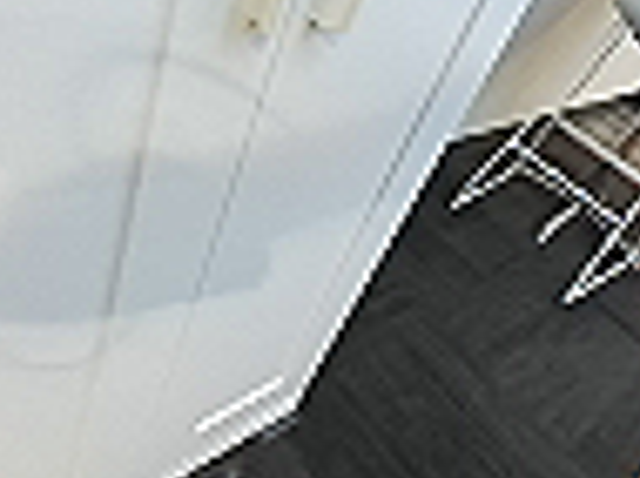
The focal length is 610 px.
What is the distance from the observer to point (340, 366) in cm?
137.1

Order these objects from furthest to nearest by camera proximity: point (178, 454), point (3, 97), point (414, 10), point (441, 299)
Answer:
point (441, 299) > point (178, 454) > point (414, 10) > point (3, 97)

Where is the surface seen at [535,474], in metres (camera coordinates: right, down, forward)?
(0.481, 0.526, 1.346)

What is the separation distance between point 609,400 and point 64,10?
1635 millimetres

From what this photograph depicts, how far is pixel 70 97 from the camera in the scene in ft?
1.277

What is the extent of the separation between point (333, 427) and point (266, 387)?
26.7 centimetres

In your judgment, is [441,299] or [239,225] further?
[441,299]

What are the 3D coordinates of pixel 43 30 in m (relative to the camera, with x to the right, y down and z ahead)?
(-0.158, -0.120, 0.344)

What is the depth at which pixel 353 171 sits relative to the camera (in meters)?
0.724

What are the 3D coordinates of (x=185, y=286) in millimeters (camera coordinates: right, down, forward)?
(-145, 51, 651)

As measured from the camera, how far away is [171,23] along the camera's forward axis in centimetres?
40.0

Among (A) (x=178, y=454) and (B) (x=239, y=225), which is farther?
(A) (x=178, y=454)

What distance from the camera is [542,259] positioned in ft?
6.481

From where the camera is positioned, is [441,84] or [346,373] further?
[346,373]

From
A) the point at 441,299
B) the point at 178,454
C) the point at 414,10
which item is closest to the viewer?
the point at 414,10

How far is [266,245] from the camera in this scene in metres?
0.708

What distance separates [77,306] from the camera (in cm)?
55.3

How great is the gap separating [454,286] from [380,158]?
1.046 m

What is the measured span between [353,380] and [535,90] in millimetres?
1634

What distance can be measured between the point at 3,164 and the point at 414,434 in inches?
43.89

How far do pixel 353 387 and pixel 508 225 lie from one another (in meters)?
0.984

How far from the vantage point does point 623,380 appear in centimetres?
166.3

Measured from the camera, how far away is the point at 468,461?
4.306ft
